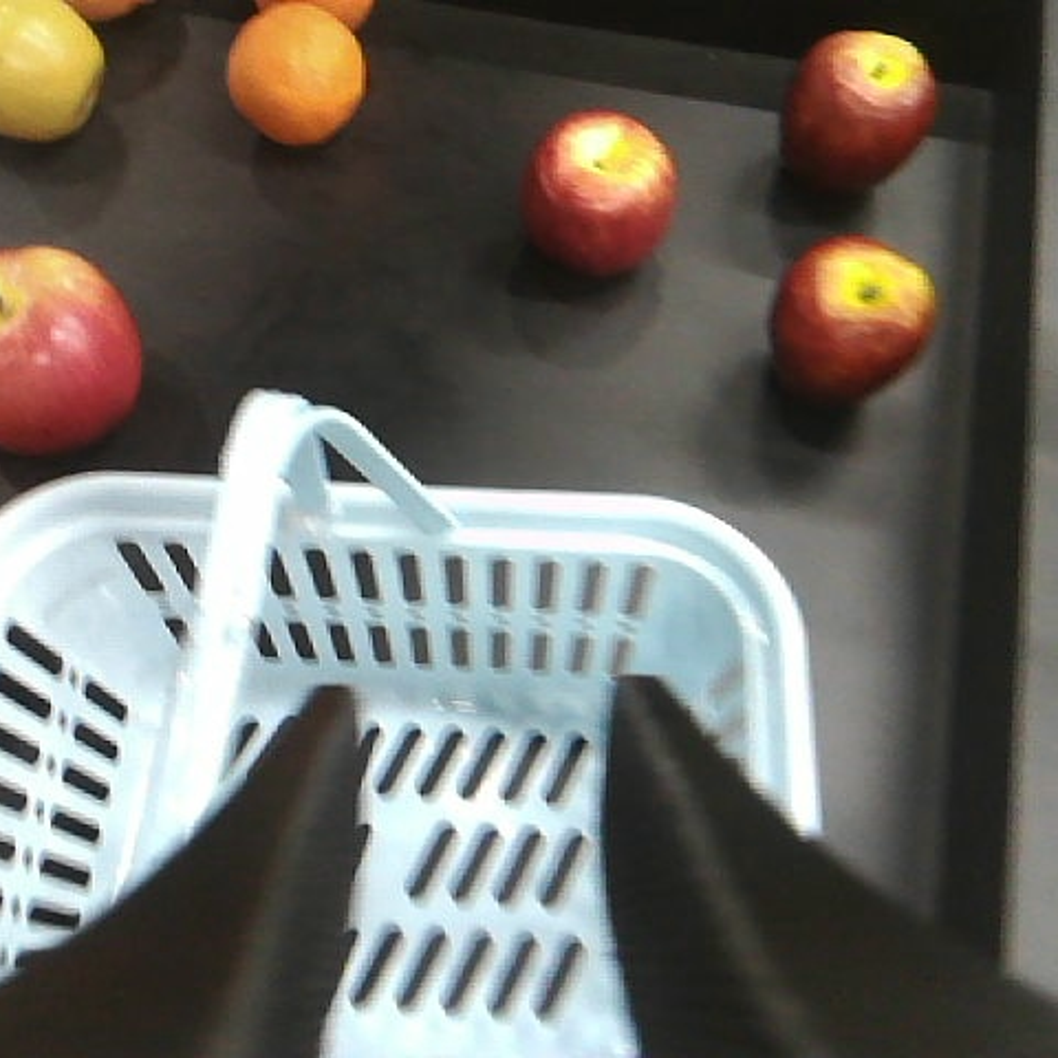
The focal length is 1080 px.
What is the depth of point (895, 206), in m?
0.607
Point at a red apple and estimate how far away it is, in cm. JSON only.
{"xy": [602, 177], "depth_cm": 53.6}
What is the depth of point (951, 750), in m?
0.467
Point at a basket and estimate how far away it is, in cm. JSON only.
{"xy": [131, 629], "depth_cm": 42.7}
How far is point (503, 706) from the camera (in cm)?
48.4
